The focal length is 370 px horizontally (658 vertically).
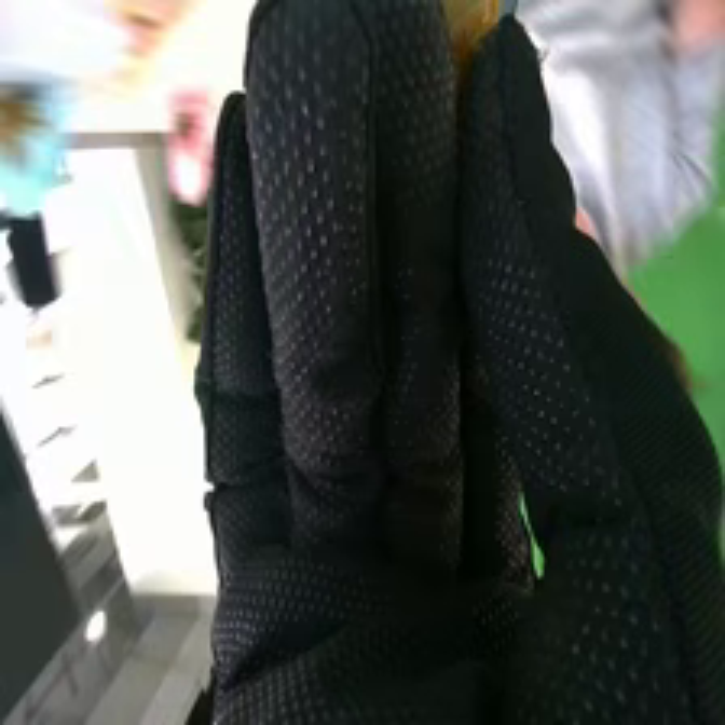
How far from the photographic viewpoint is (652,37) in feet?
1.926

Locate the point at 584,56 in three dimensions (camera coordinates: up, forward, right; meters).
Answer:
(0.289, 0.614, 0.369)

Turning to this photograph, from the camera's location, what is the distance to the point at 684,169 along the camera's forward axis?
0.628m

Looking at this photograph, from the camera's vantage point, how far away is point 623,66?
0.603 metres

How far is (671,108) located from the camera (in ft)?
1.994

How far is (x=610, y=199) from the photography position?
2.171 feet

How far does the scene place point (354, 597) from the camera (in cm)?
7.2

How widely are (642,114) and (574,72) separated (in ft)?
0.393

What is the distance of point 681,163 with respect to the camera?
0.626m

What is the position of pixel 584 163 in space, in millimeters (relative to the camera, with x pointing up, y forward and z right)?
(201, 660, 397)

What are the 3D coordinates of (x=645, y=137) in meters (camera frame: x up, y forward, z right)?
(0.216, 0.625, 0.482)

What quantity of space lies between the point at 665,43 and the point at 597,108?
10.2 centimetres

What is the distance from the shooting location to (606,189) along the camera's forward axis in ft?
2.160

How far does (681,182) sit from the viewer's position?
0.635 metres
